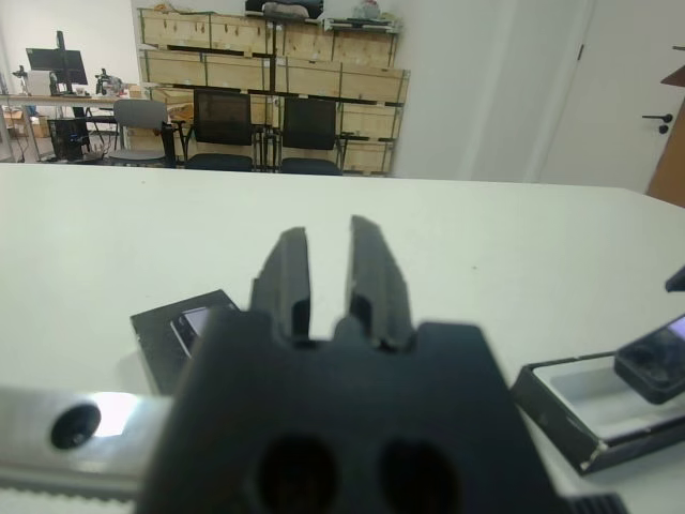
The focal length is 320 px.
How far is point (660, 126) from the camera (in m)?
1.380
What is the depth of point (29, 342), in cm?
20.6
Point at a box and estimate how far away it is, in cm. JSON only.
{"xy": [600, 423], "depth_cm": 15.3}
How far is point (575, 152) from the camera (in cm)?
179.1
